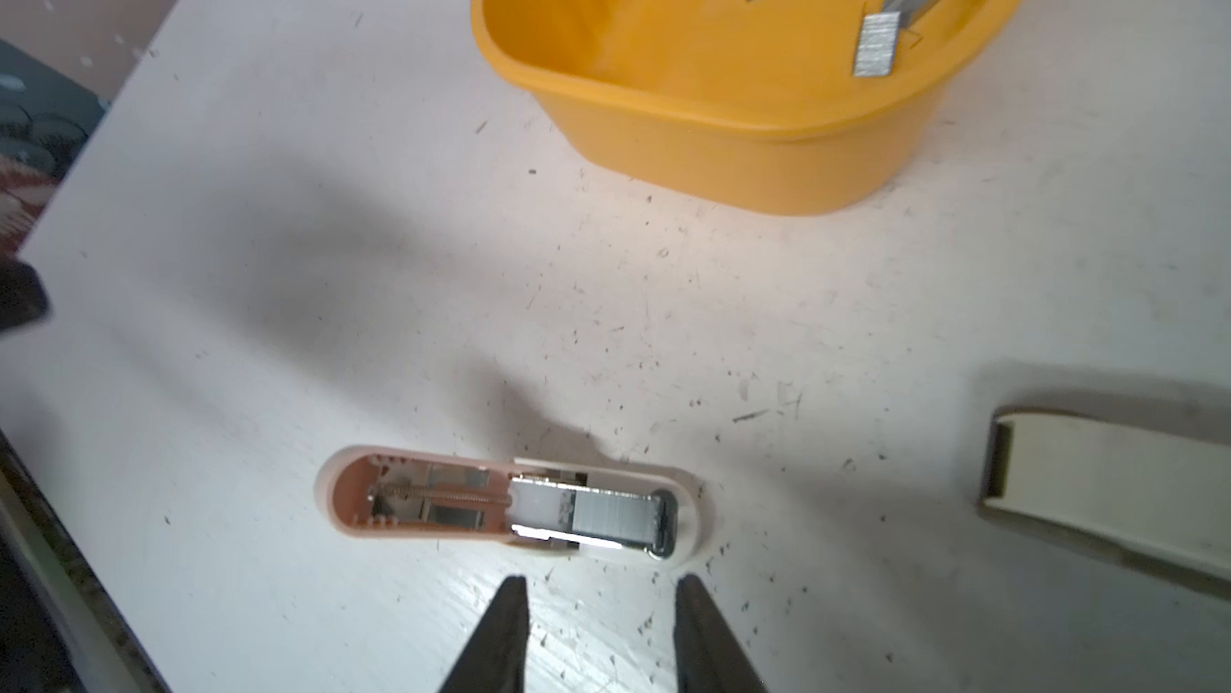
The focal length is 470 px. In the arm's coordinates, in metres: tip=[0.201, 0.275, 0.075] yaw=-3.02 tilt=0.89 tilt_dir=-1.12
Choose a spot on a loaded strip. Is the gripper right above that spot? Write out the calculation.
Loaded strip: pixel (615, 515)
Going straight down, the gripper lands at: (666, 568)
Error right in the image ≈ -0.015 m
Error up in the image ≈ 0.015 m
Image right, in the arm's axes = (cos(yaw), sin(yaw)) = (cos(-3.02), sin(-3.02)) = (-0.993, -0.121)
Image up, in the arm's axes = (-sin(yaw), cos(yaw)) = (0.121, -0.993)
Move = error right × image right + error up × image up = -0.015 × (-0.993, -0.121) + 0.015 × (0.121, -0.993) = (0.017, -0.013) m
Target = tip + move = (0.201, 0.275) + (0.017, -0.013) = (0.218, 0.262) m
Distance to move = √(0.017² + (-0.013)²) = 0.021 m
Lined up (within 0.02 m)? 0.021 ≥ 0.02, so no
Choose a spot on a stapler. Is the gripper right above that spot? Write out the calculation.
Stapler: pixel (513, 507)
Going straight down, the gripper lands at: (666, 568)
Error right in the image ≈ -0.047 m
Error up in the image ≈ 0.018 m
Image right, in the arm's axes = (cos(yaw), sin(yaw)) = (cos(-3.02), sin(-3.02)) = (-0.993, -0.121)
Image up, in the arm's axes = (-sin(yaw), cos(yaw)) = (0.121, -0.993)
Move = error right × image right + error up × image up = -0.047 × (-0.993, -0.121) + 0.018 × (0.121, -0.993) = (0.049, -0.012) m
Target = tip + move = (0.201, 0.275) + (0.049, -0.012) = (0.250, 0.263) m
Distance to move = √(0.049² + (-0.012)²) = 0.050 m
Lined up (within 0.02 m)? 0.050 ≥ 0.02, so no
